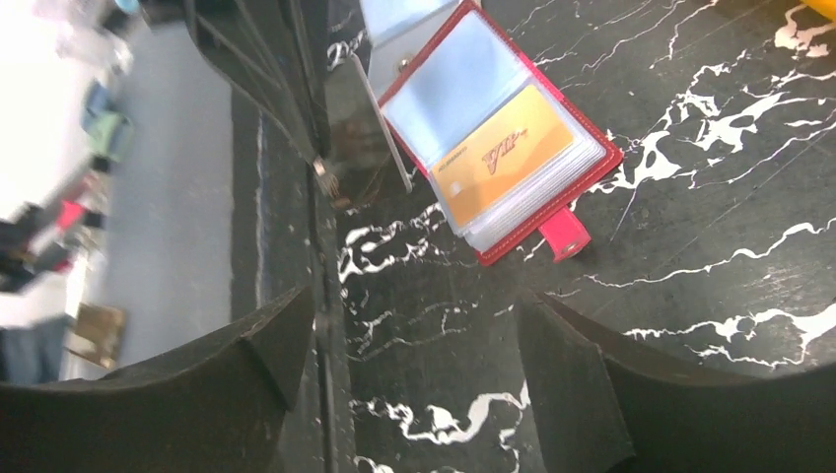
With the red card holder seen at (x=552, y=219) as the fixed target, is the gold card moved down or up in the image?
1: up
2: down
2
right or left: the gold card position relative to gripper in the photo?
1: left
2: right
2
Are the fingers to the left of the red card holder seen at (x=552, y=219)?
1: Yes
2: No
1
